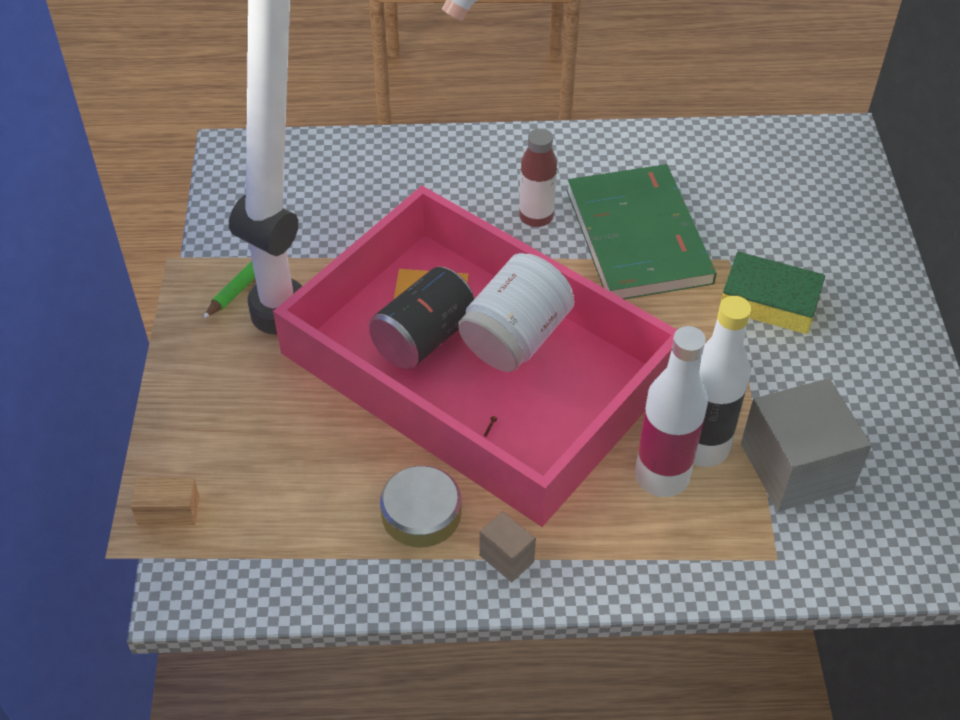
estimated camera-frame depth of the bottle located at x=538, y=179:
160 cm
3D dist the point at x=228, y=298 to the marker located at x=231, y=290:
1 cm
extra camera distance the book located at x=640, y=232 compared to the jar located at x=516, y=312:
23 cm
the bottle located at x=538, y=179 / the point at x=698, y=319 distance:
26 cm
